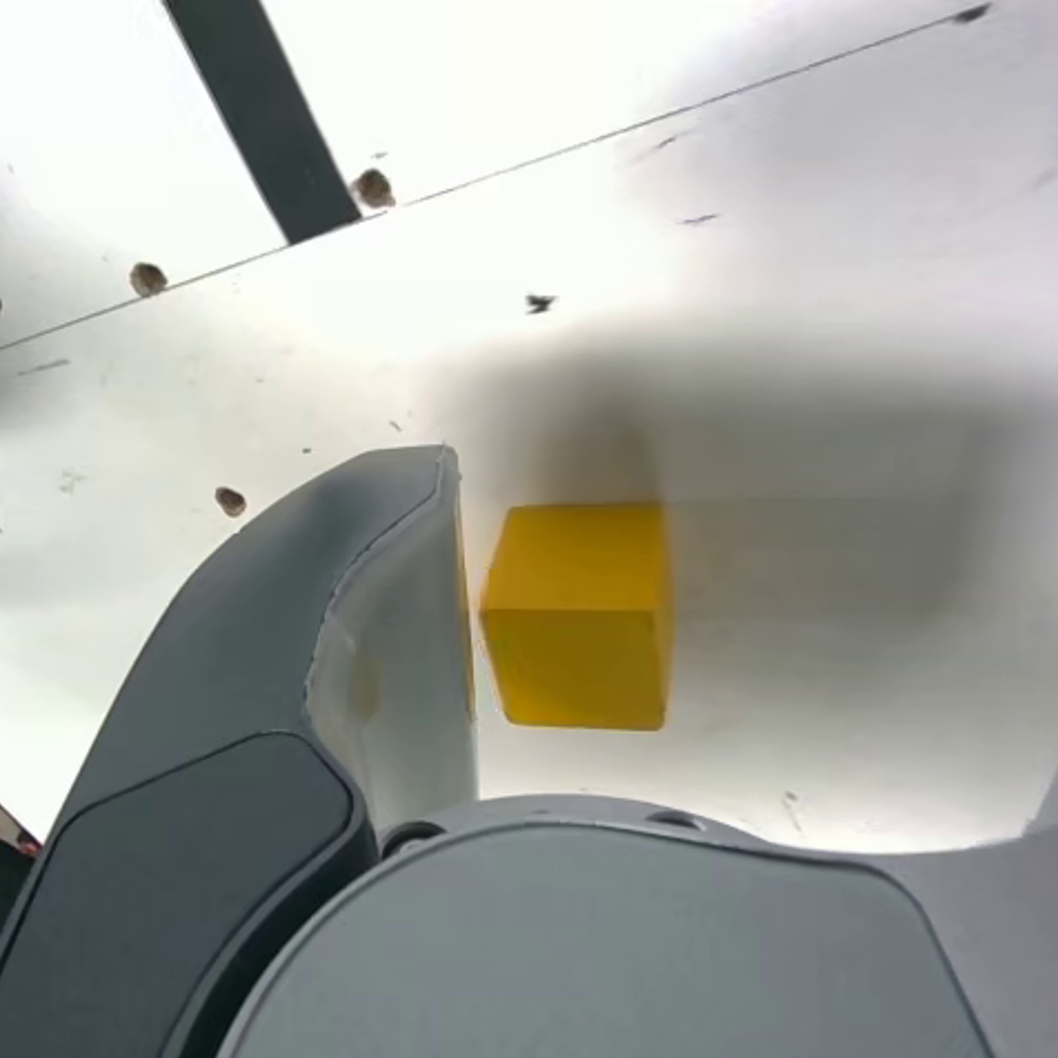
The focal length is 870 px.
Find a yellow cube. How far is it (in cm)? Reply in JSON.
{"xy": [579, 612], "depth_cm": 19.3}
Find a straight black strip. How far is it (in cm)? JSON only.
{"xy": [258, 112], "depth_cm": 18.0}
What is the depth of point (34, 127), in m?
0.194
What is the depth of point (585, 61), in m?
0.160
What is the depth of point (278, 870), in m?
0.065
